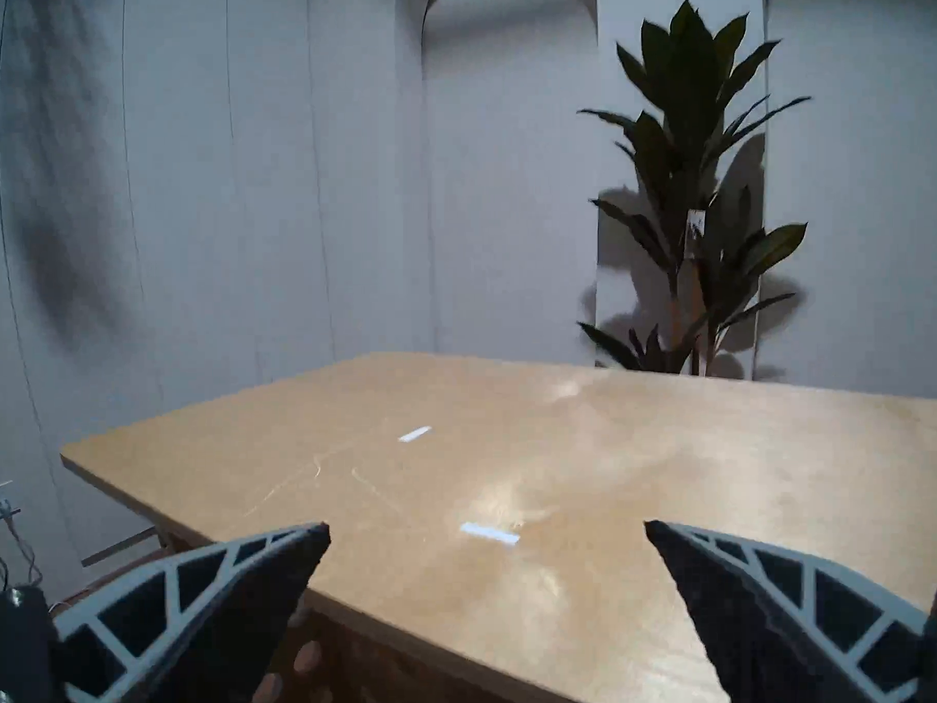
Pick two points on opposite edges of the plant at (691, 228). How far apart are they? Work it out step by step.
Physical span ≈ 85.2 cm
Edge pixels: (689, 358), (697, 12)
Apparent span = √((697 - 689)² + (358 - 12)²) = 346 px
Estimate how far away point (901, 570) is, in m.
0.270
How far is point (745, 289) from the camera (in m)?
1.376
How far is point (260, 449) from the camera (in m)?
0.512
